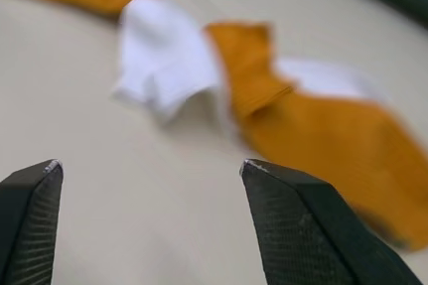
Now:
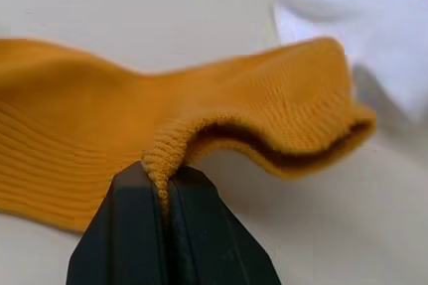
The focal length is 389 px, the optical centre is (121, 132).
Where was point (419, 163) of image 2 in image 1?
[182, 140]
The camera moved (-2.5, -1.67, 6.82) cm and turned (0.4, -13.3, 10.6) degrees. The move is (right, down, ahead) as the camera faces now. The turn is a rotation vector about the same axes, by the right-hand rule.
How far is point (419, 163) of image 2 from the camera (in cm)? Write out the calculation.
Same point in image 1: (182, 140)
Lens distortion: too large to triangulate
Estimated depth ≈ 14.1 cm
